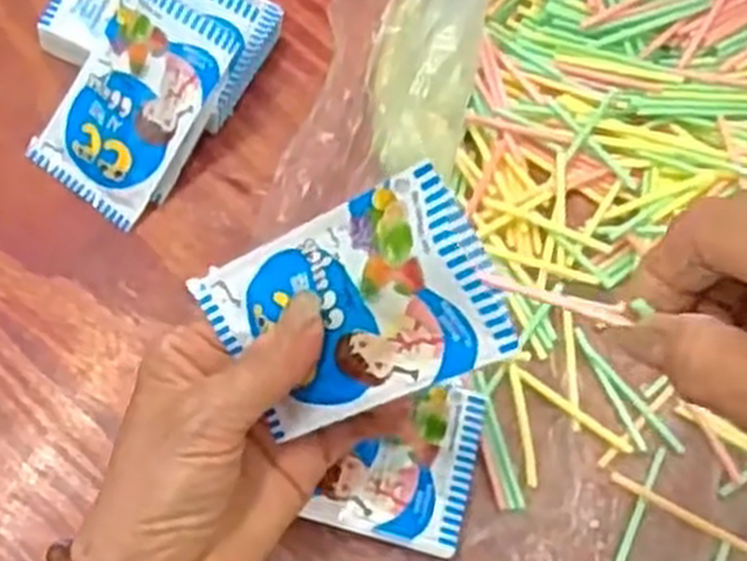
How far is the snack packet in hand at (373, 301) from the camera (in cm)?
32.4
